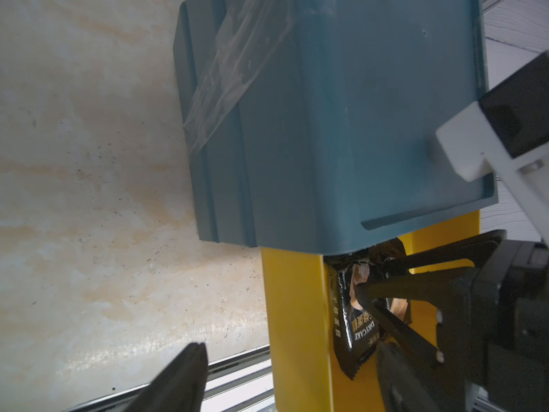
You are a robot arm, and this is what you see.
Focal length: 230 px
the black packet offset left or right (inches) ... 2 right
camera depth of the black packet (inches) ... 7
